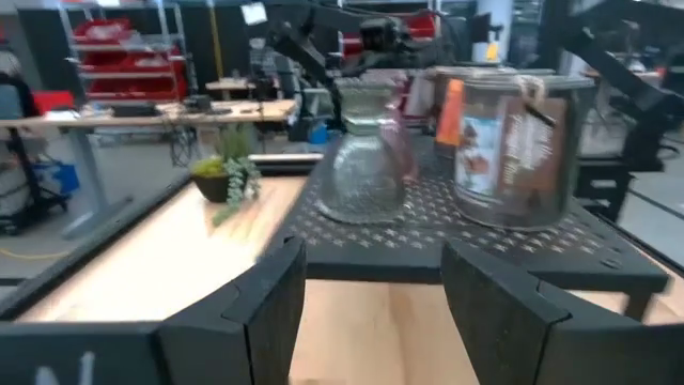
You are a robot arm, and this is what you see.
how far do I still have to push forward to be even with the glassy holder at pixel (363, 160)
about 13.1 centimetres
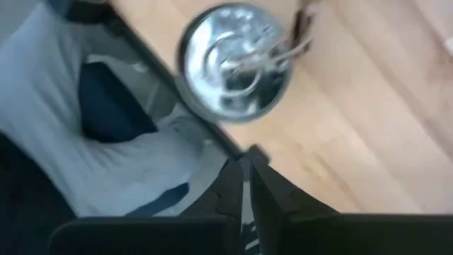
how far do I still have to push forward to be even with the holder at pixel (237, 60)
about 5.1 centimetres
